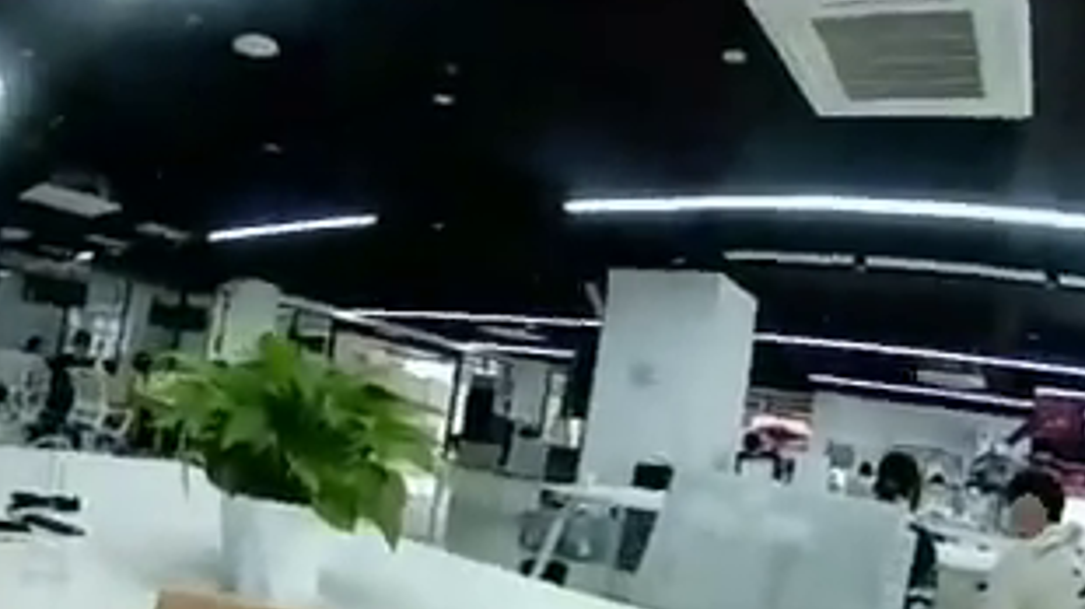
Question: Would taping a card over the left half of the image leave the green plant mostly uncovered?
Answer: no

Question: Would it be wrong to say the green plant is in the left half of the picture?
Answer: no

